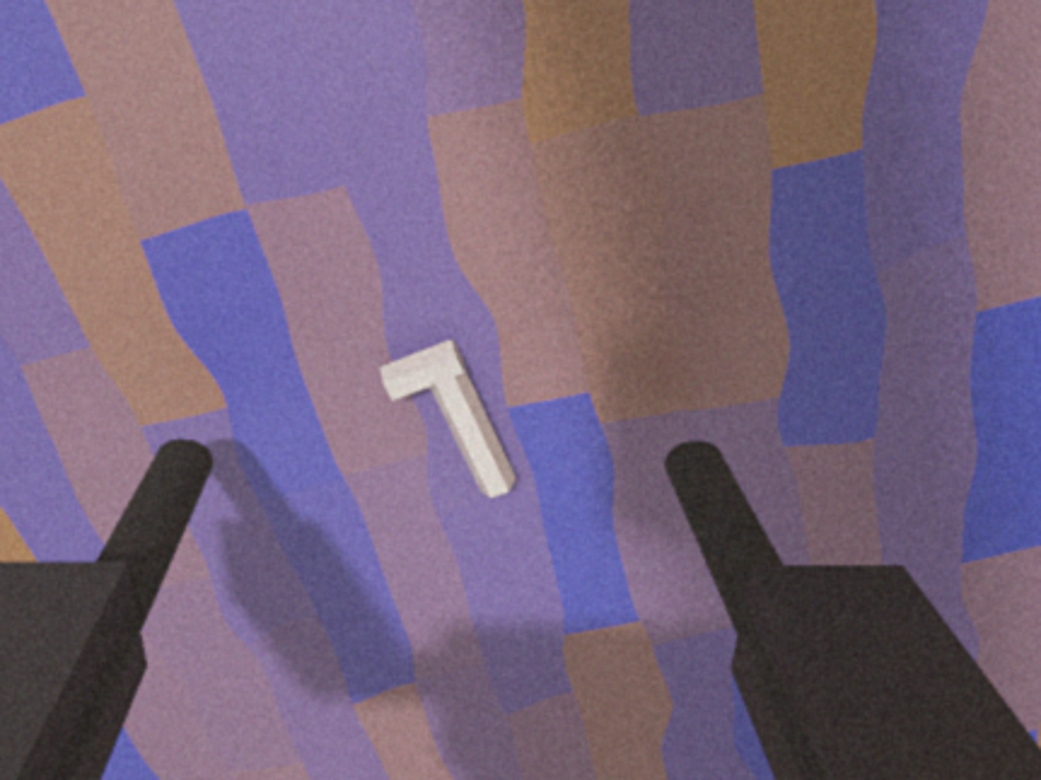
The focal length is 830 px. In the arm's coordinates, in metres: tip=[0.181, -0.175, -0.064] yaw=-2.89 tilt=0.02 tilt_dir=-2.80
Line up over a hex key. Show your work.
Hex key: pixel (455, 409)
Where the gripper would land: (437, 422)
Offset right in the image ≈ 0.004 m
Offset up in the image ≈ 0.007 m
Image right, in the arm's axes = (cos(yaw), sin(yaw)) = (cos(-2.89), sin(-2.89)) = (-0.969, -0.249)
Image up, in the arm's axes = (-sin(yaw), cos(yaw)) = (0.249, -0.969)
Move = offset right × image right + offset up × image up = 0.004 × (-0.969, -0.249) + 0.007 × (0.249, -0.969) = (-0.002, -0.008) m
Goal = tip + move = (0.181, -0.175) + (-0.002, -0.008) = (0.179, -0.183) m
Distance to move = √((-0.002)² + (-0.008)²) = 0.008 m
Lined up to begin with (within 0.02 m)? 0.008 < 0.02, so yes
